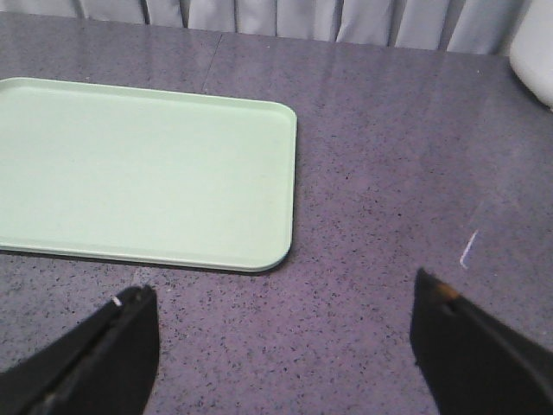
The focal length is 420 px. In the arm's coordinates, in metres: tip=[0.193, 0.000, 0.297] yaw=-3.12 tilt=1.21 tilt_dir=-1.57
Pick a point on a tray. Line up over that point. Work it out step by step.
Tray: at (123, 173)
Going straight down, the gripper lands: below the image
Offset right in the image ≈ -0.149 m
Offset up in the image ≈ 0.276 m
Image right, in the arm's axes = (cos(yaw), sin(yaw)) = (cos(-3.12), sin(-3.12)) = (-1.000, -0.022)
Image up, in the arm's axes = (-sin(yaw), cos(yaw)) = (0.022, -1.000)
Move = offset right × image right + offset up × image up = -0.149 × (-1.000, -0.022) + 0.276 × (0.022, -1.000) = (0.155, -0.273) m
Target = tip + move = (0.193, 0.000) + (0.155, -0.273) = (0.348, -0.273) m
Distance to move = √(0.155² + (-0.273)²) = 0.314 m
Already lined up (within 0.02 m)? 0.314 ≥ 0.02, so no
